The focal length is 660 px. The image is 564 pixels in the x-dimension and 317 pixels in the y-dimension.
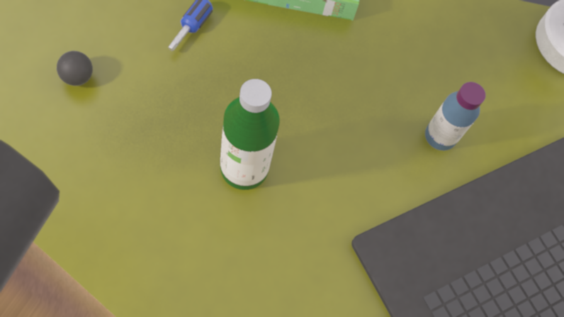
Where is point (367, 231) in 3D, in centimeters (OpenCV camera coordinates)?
(10.0, 8.6, 77.8)

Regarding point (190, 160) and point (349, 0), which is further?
point (349, 0)

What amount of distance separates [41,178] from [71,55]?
63.2 cm

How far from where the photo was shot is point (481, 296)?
0.760 m

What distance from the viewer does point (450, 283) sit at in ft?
2.503

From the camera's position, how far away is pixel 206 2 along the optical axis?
0.871 m

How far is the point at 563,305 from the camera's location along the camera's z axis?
2.515 ft

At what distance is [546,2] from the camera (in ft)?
6.883

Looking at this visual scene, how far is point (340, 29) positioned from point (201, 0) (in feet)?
0.629

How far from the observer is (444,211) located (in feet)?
2.625

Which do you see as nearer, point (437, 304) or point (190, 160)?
point (437, 304)

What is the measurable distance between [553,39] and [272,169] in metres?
0.427

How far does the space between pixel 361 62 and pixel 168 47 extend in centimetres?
25.6

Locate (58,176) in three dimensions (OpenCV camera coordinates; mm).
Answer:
(-262, 21, 776)

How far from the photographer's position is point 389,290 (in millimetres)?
752

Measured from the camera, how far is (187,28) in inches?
33.86

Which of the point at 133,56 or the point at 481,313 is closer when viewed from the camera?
the point at 481,313

